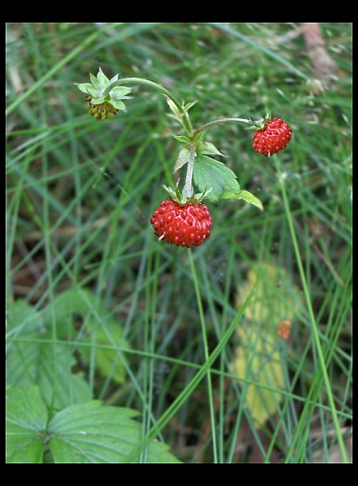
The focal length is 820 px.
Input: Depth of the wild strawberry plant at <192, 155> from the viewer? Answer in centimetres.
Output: Roughly 16.8 cm from the viewpoint.
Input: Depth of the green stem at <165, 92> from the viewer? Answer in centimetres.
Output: Roughly 16.0 cm from the viewpoint.
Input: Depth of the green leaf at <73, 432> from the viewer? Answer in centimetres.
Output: Roughly 20.3 cm from the viewpoint.
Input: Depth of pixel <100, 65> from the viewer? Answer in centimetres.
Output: Roughly 28.6 cm from the viewpoint.
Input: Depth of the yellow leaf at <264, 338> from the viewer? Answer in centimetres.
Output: Roughly 23.8 cm from the viewpoint.
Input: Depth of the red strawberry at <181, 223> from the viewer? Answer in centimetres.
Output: Roughly 15.9 cm from the viewpoint.
